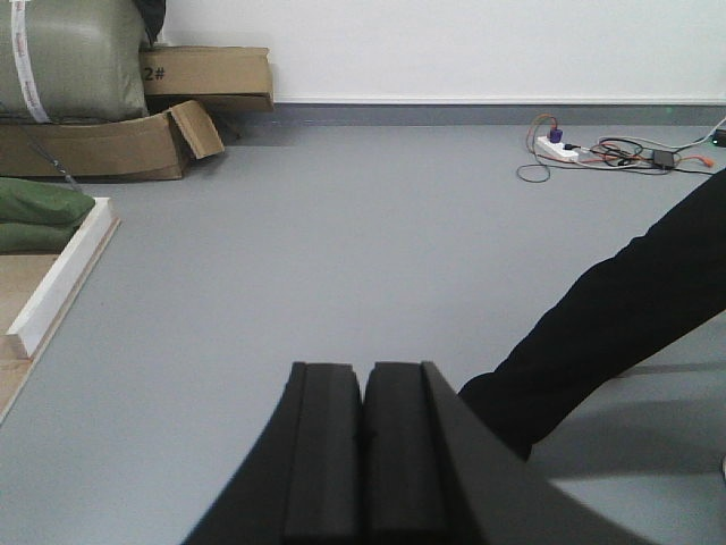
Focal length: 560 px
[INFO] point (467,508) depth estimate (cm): 7.6
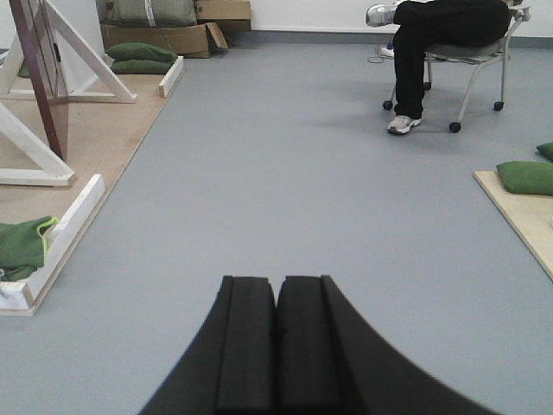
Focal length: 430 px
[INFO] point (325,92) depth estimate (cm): 289.3
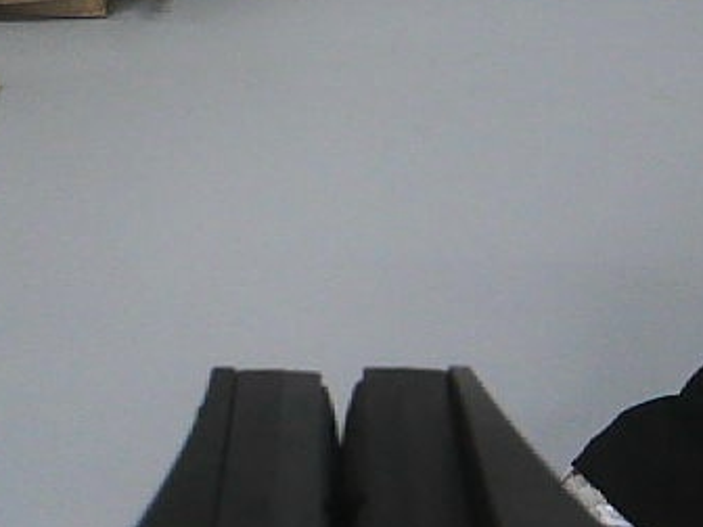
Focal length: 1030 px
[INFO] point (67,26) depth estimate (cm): 216.7
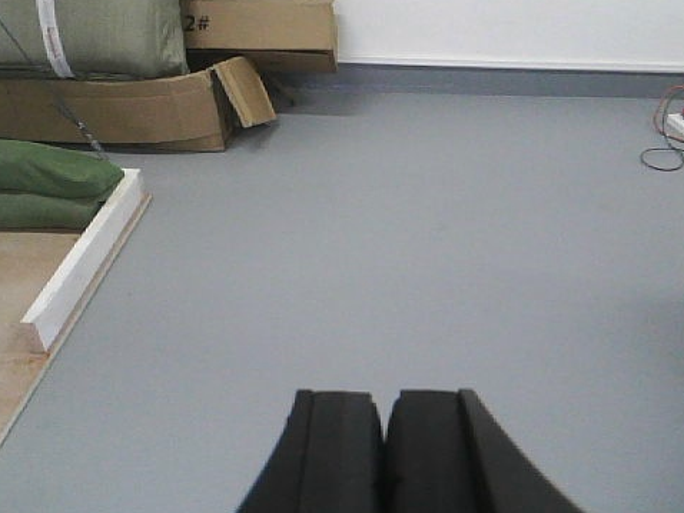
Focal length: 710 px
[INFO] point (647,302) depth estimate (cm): 160.7
